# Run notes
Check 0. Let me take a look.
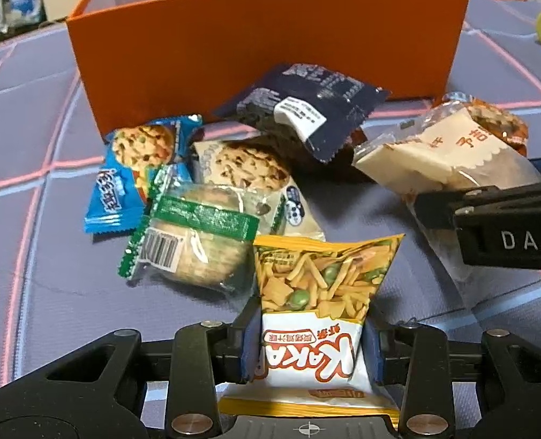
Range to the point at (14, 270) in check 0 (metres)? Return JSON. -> {"answer_m": 0.209}
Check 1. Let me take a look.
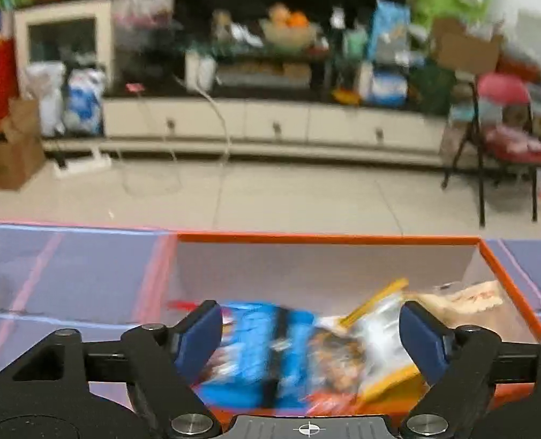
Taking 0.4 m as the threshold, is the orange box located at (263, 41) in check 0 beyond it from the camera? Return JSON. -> {"answer": false}
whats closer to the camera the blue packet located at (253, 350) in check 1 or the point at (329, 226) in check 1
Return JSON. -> {"answer": "blue packet located at (253, 350) in check 1"}
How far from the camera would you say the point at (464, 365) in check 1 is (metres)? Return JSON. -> {"answer_m": 0.078}
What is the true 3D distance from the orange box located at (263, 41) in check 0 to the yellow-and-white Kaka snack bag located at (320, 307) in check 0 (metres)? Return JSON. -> {"answer_m": 0.185}
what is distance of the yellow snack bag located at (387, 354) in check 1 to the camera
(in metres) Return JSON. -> {"answer_m": 0.257}
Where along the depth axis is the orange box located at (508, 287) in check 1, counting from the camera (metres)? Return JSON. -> {"answer_m": 0.291}
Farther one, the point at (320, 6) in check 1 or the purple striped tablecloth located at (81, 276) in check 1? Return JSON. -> {"answer": "point at (320, 6) in check 1"}
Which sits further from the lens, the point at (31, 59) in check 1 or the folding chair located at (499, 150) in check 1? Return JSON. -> {"answer": "point at (31, 59) in check 1"}
